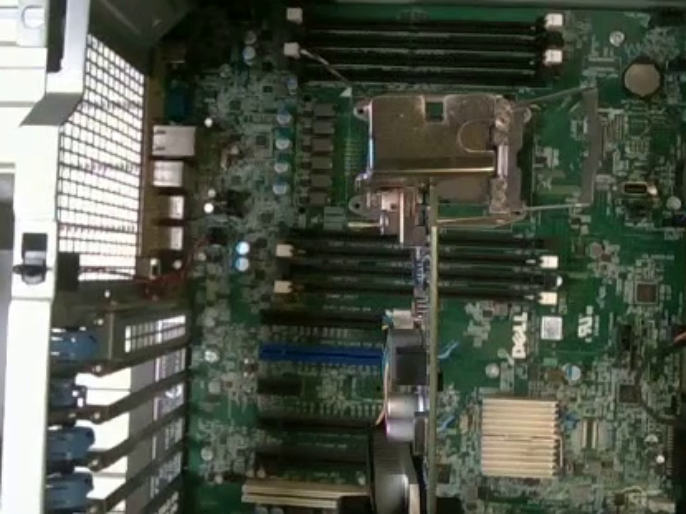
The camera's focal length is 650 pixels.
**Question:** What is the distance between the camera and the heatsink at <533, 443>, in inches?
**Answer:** 14.5 inches from the camera.

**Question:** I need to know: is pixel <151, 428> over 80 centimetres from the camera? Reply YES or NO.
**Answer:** NO.

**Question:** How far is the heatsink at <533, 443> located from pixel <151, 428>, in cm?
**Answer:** It's about 21.1 centimetres.

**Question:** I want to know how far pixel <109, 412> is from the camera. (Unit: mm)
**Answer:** About 290 millimetres.

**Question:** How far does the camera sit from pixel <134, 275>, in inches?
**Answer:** Maybe 13.2 inches.

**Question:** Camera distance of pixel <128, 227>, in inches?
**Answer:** Around 13.1 inches.

